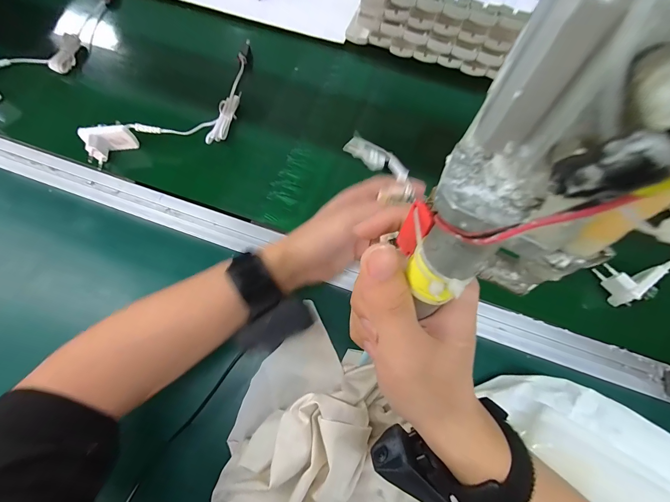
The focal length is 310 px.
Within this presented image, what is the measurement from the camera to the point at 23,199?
41.1cm

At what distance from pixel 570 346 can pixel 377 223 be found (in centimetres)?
33.5

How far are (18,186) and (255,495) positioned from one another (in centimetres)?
48.5

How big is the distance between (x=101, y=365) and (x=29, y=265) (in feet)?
0.903

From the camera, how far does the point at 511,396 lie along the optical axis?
30.2cm

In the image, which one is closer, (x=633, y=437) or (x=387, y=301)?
(x=387, y=301)

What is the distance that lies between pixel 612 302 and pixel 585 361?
87mm

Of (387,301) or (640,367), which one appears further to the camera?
(640,367)

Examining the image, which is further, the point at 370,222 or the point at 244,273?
the point at 244,273

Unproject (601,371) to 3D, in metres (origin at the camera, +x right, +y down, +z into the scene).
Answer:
(0.304, 0.138, 0.351)

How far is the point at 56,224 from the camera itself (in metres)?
0.393

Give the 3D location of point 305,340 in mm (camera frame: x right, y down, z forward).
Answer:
(-34, 100, 346)

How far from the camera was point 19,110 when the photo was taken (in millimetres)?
492

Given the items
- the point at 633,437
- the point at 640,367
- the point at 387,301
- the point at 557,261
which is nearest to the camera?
the point at 557,261

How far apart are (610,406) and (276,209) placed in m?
0.411

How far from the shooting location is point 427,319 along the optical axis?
6.17 inches

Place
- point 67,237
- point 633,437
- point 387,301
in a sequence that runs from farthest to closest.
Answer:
point 67,237 → point 633,437 → point 387,301

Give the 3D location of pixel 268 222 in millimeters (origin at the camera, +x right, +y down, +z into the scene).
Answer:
(-87, -37, 403)

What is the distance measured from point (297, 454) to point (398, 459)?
10.0cm

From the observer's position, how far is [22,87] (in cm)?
48.2

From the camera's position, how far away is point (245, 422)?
0.314 metres

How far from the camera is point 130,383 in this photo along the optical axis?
25.1 cm

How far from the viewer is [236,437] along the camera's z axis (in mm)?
309
